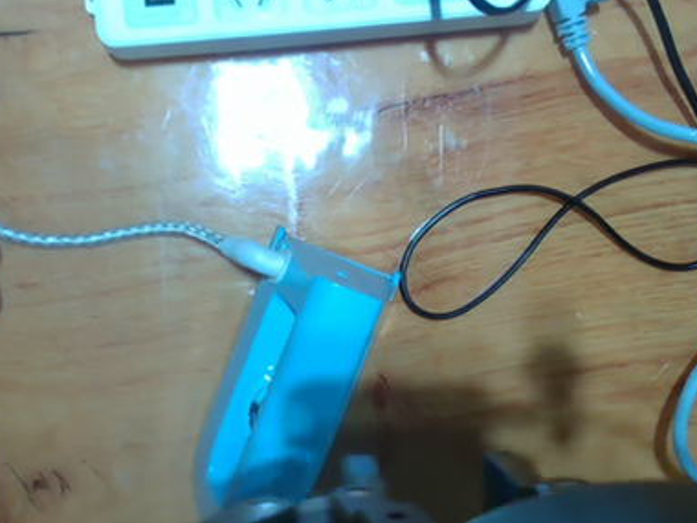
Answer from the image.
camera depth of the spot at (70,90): 42 centimetres
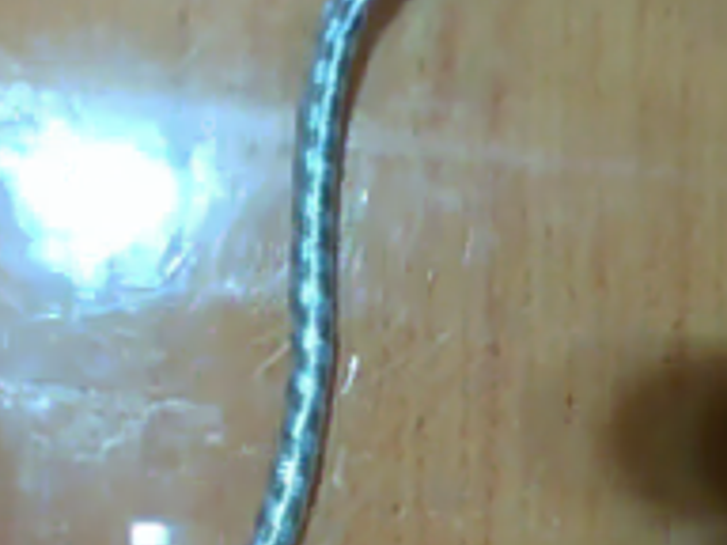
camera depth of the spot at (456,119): 28 centimetres
